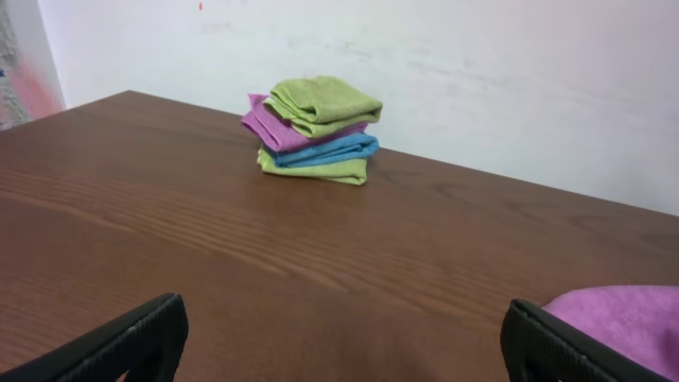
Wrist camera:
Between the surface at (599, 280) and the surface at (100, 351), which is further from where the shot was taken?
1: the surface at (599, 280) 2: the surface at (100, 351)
1
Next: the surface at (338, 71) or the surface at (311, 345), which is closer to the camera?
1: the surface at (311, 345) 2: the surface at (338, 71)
1
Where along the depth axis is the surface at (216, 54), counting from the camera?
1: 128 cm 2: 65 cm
2
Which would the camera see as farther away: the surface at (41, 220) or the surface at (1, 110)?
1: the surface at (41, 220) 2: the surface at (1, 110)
2
